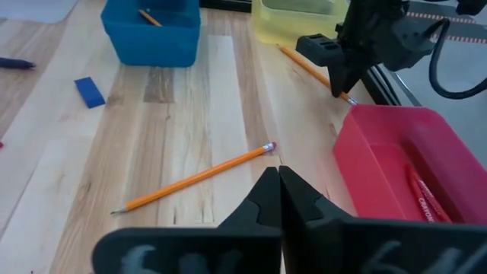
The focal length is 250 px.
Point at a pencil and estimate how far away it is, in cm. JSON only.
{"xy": [196, 178], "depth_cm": 26.2}
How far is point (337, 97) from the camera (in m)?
0.397
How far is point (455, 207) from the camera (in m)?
0.279
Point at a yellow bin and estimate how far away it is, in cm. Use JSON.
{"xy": [286, 19], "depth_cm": 42.8}
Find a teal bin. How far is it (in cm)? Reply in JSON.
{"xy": [149, 45], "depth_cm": 33.7}
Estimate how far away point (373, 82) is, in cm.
41.4
